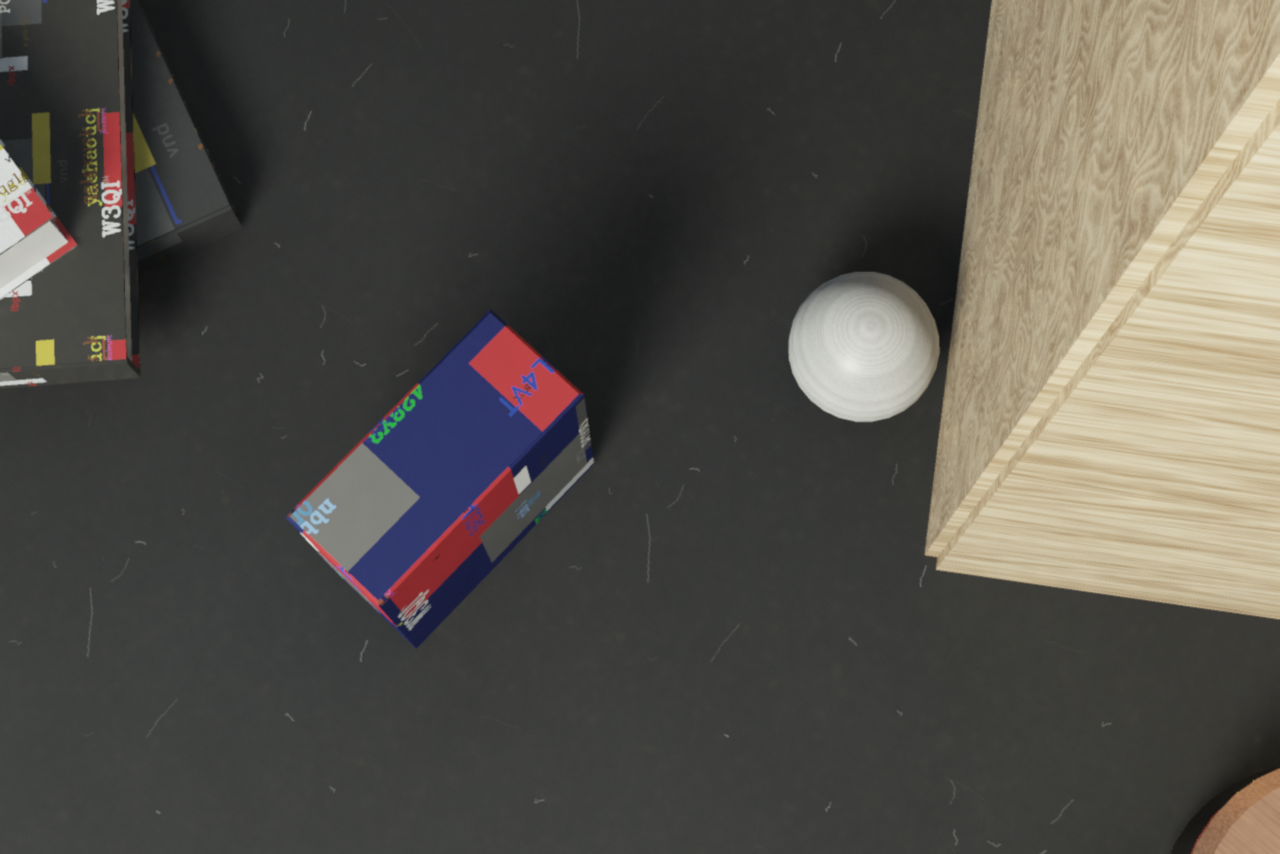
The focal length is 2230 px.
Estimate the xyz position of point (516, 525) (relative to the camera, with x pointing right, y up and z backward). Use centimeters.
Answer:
(-3.2, -2.6, -57.9)

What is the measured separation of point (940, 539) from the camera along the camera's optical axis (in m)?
0.574

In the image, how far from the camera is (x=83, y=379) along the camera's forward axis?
591 millimetres

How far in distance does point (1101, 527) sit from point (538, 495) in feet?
0.478

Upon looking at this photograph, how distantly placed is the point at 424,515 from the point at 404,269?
0.392ft

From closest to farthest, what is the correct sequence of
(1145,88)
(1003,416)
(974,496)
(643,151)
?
1. (1145,88)
2. (1003,416)
3. (974,496)
4. (643,151)

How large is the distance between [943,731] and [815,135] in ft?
0.555

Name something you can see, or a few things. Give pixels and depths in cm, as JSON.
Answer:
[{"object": "box", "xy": [450, 479], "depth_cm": 52.0}]

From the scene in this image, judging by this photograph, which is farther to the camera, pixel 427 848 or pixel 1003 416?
pixel 427 848

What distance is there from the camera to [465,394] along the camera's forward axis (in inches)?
20.66

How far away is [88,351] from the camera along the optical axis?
0.578 m

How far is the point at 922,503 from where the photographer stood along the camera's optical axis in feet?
1.977

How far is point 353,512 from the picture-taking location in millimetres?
519

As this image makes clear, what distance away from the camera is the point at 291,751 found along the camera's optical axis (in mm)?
590

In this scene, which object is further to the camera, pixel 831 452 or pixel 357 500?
pixel 831 452

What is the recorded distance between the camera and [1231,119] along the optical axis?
27.6 centimetres

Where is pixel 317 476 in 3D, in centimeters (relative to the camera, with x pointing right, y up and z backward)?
(-8.8, -1.3, -60.6)

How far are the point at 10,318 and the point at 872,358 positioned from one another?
22.4 cm
